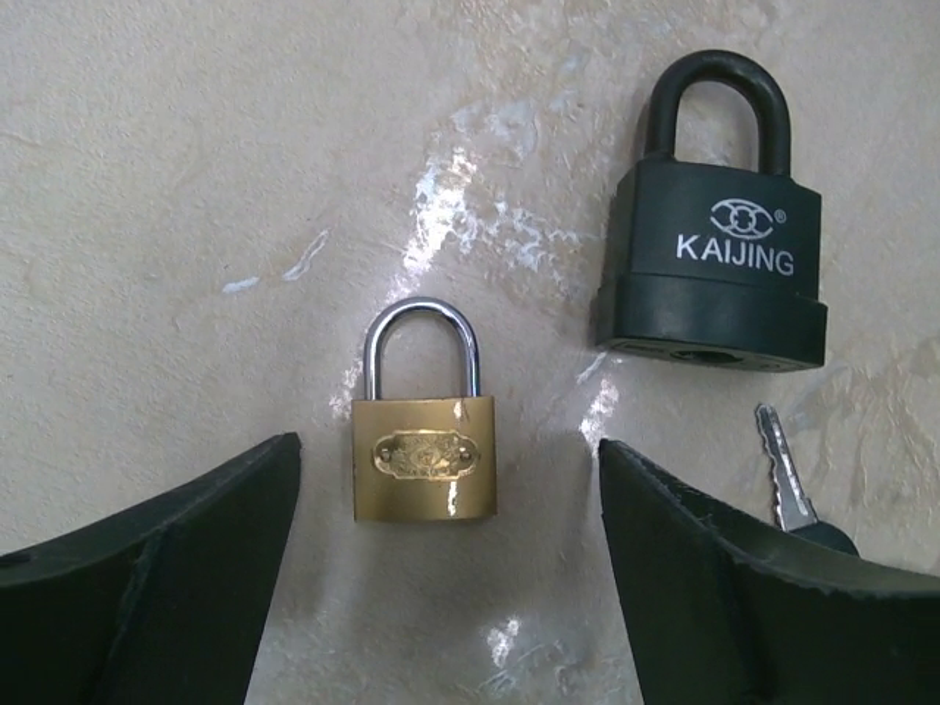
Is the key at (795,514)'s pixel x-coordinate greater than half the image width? yes
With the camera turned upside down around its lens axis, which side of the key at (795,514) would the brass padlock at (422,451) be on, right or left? right
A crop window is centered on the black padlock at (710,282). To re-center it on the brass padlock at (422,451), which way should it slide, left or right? left
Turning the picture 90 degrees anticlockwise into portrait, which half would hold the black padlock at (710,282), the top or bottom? top
